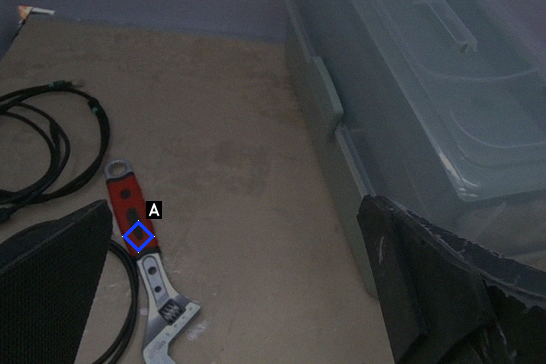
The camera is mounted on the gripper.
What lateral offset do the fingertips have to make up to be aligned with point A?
0.129 metres left.

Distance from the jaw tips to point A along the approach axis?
0.135 metres.

